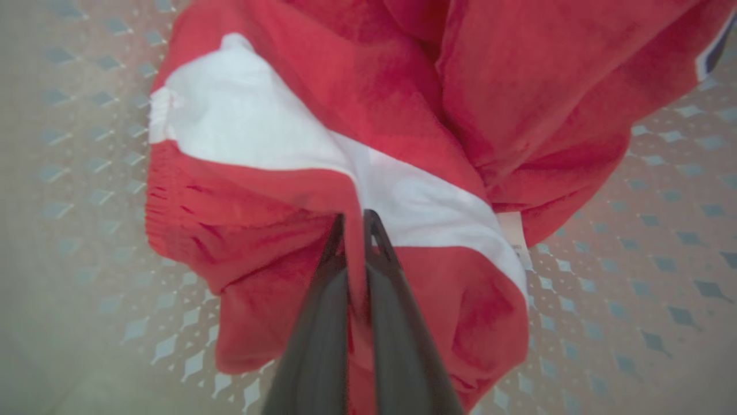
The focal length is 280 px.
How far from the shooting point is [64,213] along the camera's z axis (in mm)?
98

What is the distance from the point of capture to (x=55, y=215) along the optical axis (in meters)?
0.10

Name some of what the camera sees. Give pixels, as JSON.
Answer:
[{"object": "striped garment", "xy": [258, 127]}]
